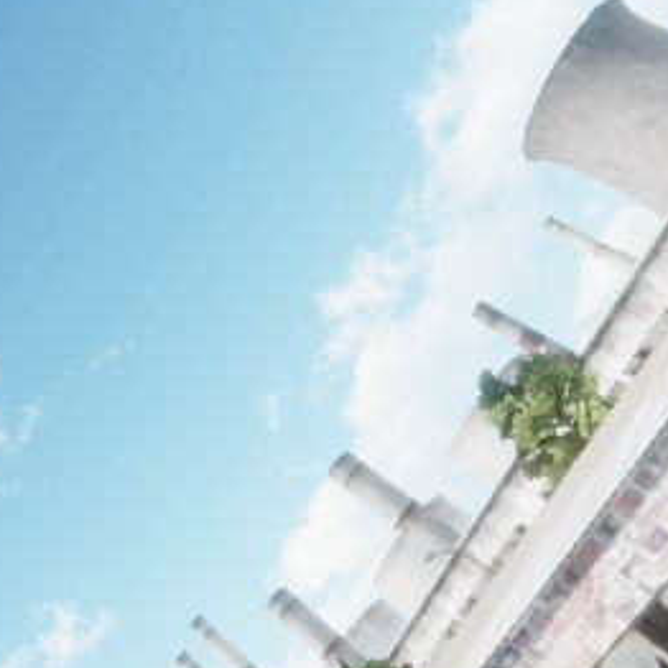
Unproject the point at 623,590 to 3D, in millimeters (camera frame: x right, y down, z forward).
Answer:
(2486, 2305, 7631)

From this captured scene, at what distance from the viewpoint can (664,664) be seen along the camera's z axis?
10.8 meters

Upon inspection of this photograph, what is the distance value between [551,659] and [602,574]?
112 cm

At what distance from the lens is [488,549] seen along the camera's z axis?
156 feet

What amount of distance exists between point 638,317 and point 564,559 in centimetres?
3533

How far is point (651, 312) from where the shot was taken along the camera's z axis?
40.4 m

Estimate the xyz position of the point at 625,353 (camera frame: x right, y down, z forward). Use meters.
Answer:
(13.37, 1.09, 41.43)

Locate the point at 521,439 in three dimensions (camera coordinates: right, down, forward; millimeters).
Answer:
(5348, 3264, 25457)

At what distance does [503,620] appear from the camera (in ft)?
29.8

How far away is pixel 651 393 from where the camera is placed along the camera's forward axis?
30.5ft

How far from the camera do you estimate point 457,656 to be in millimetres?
11998

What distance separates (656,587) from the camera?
294 inches

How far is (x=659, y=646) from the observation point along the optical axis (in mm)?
10676

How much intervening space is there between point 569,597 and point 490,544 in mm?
41198

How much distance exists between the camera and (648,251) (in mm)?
39496
